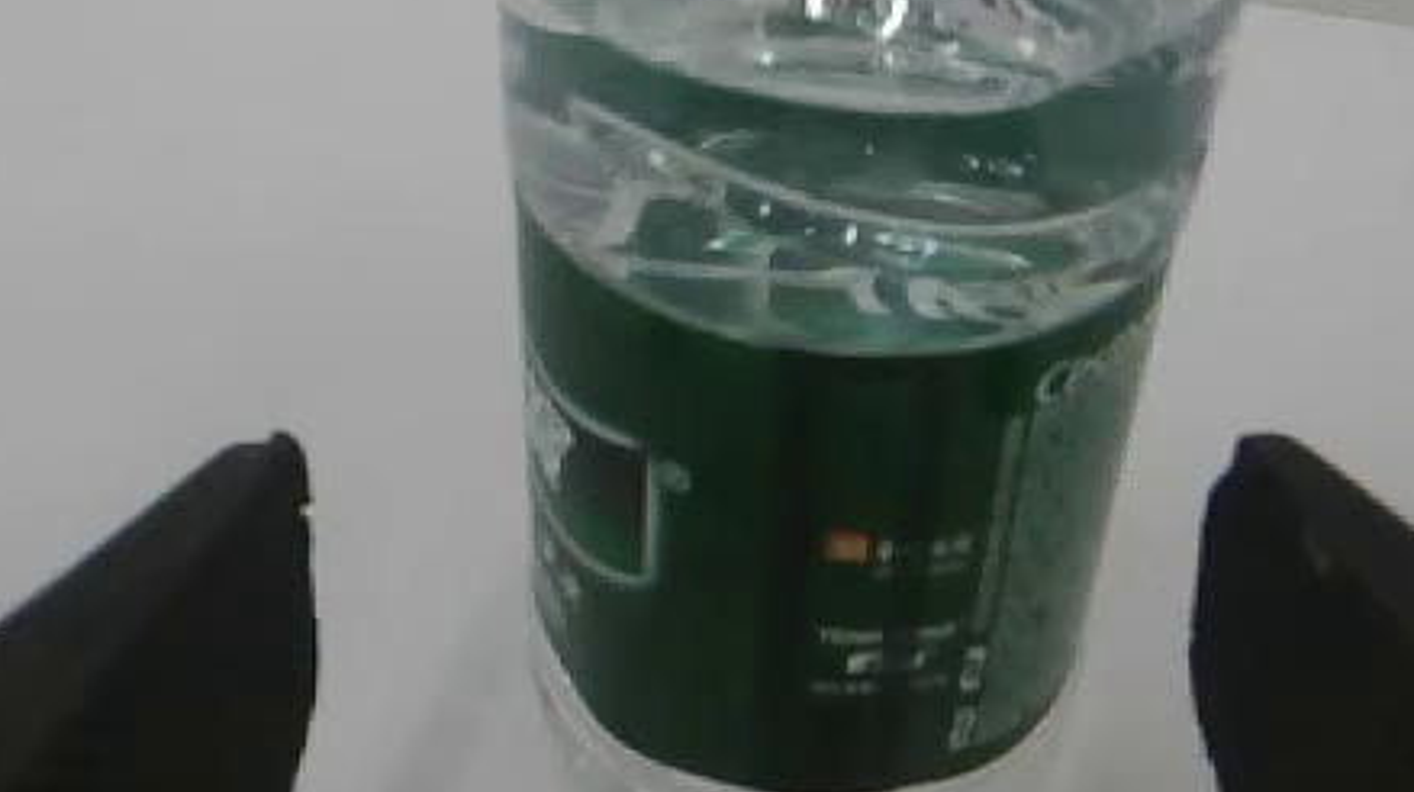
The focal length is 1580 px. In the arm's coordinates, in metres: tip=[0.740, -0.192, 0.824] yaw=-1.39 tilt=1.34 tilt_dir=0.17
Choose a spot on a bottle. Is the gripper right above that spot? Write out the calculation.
Bottle: pixel (742, 120)
Going straight down, the gripper lands at: (734, 613)
Offset right in the image ≈ -0.002 m
Offset up in the image ≈ 0.012 m
Image right, in the arm's axes = (cos(yaw), sin(yaw)) = (cos(-1.39), sin(-1.39)) = (0.180, -0.984)
Image up, in the arm's axes = (-sin(yaw), cos(yaw)) = (0.984, 0.180)
Move = offset right × image right + offset up × image up = -0.002 × (0.180, -0.984) + 0.012 × (0.984, 0.180) = (0.011, 0.004) m
Target = tip + move = (0.740, -0.192) + (0.011, 0.004) = (0.751, -0.188) m
Length of the move = √(0.011² + 0.004²) = 0.012 m
Lined up (within 0.02 m)? 0.012 < 0.02, so yes
